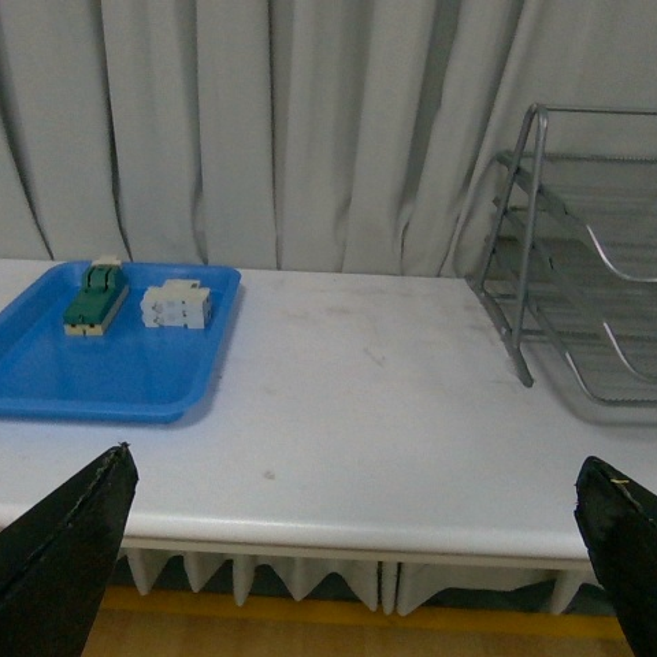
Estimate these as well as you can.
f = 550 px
> Is the rack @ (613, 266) positioned to the left or right of the gripper in this frame? Format: JSON
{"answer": "right"}
> Compute the distance along the gripper's forward axis from the finger tips to the rack. In mm, please. Format: JSON
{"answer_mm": 349}
